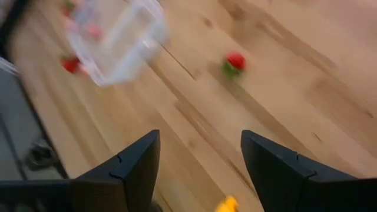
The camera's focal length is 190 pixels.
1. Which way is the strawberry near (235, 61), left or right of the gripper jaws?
right
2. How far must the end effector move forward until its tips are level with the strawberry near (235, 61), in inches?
7.4 inches
